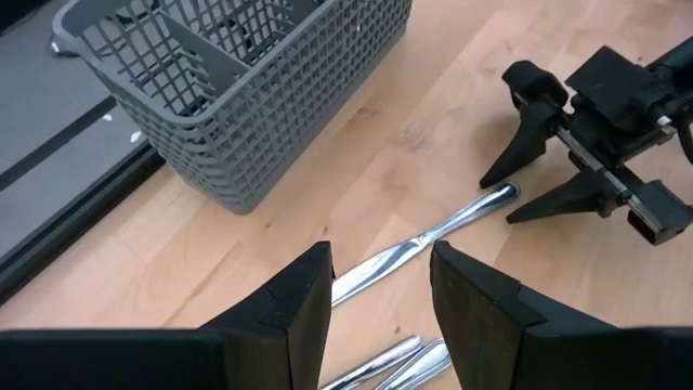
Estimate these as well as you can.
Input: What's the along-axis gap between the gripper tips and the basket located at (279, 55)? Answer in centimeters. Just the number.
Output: 14.4
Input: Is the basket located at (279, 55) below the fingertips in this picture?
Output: no
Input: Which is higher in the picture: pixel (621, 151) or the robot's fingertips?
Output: pixel (621, 151)
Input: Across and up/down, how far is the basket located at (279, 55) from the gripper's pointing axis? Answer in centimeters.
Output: 5.5 to the left / 6.5 up
